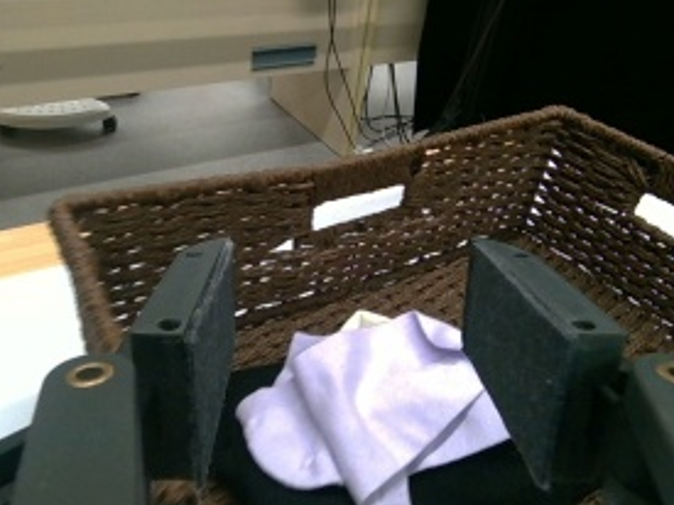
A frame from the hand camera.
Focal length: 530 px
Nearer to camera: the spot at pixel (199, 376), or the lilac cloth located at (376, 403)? spot at pixel (199, 376)
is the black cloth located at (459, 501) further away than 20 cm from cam yes
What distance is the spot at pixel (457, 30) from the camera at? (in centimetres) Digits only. 158.8
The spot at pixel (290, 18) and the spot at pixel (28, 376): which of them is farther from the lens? spot at pixel (290, 18)
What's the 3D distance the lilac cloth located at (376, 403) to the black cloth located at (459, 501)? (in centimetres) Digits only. 6.0
